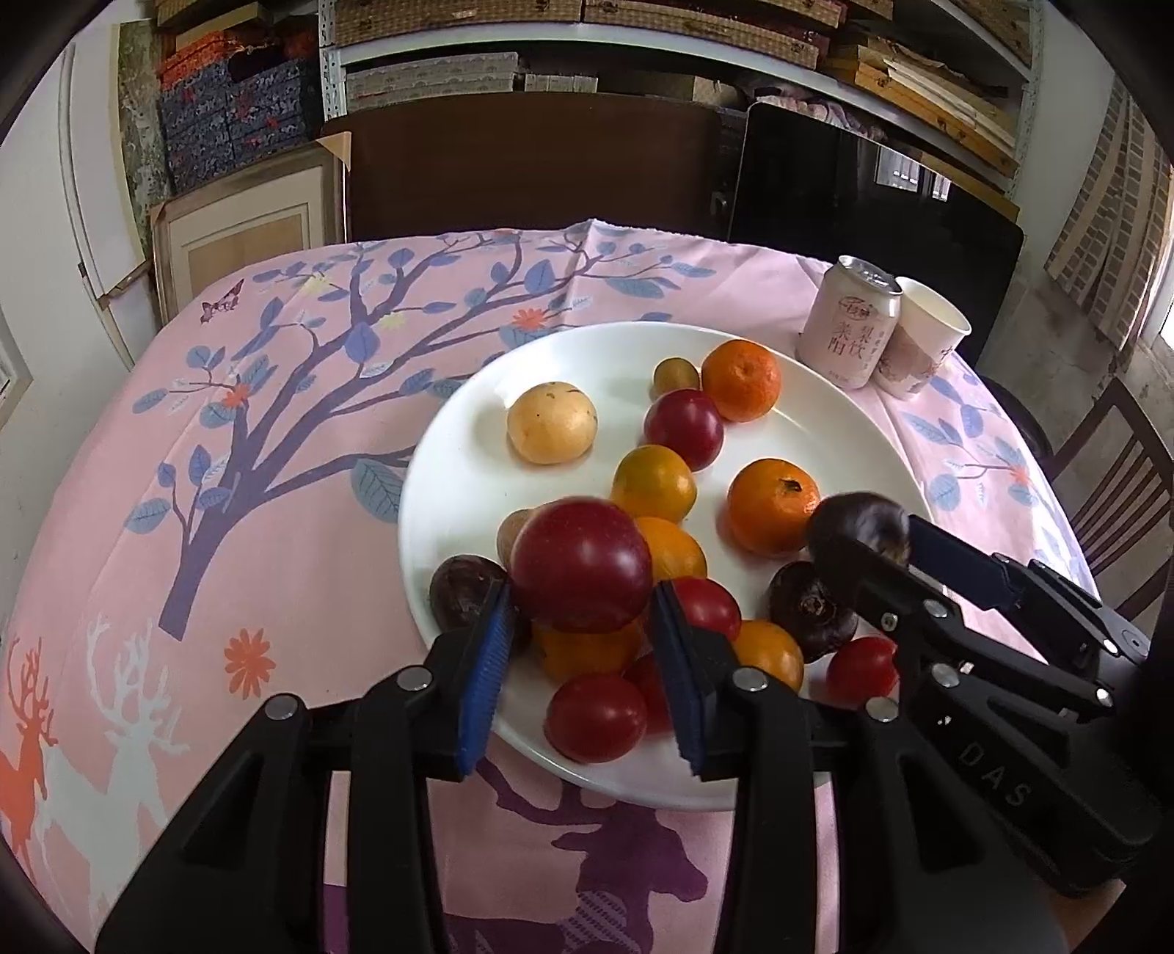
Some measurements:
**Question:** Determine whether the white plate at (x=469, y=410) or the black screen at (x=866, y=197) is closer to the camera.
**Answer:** The white plate.

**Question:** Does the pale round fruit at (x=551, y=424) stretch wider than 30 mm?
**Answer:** Yes.

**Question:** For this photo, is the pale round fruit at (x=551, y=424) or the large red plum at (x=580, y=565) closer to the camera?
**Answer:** The large red plum.

